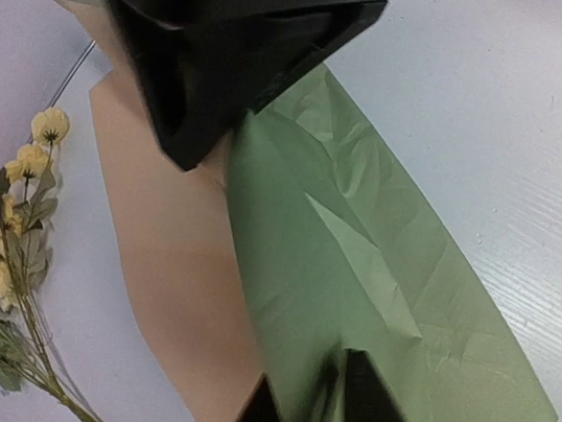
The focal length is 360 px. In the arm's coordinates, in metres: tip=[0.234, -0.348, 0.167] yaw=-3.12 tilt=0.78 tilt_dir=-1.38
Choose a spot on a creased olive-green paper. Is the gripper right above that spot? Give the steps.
Creased olive-green paper: pixel (351, 262)
Spot straight below the gripper: (364, 322)
Error right in the picture ~ -0.009 m
Error up in the picture ~ 0.046 m
Picture right, in the arm's axes = (cos(yaw), sin(yaw)) = (cos(-3.12), sin(-3.12)) = (-1.000, -0.022)
Picture up, in the arm's axes = (-sin(yaw), cos(yaw)) = (0.022, -1.000)
Move = error right * picture right + error up * picture up = -0.009 * (-1.000, -0.022) + 0.046 * (0.022, -1.000) = (0.010, -0.046) m
Goal = tip + move = (0.234, -0.348) + (0.010, -0.046) = (0.244, -0.394) m
Length of the move = sqrt(0.010**2 + (-0.046)**2) = 0.047 m
Lined up (within 0.02 m)? 0.047 >= 0.02, so no
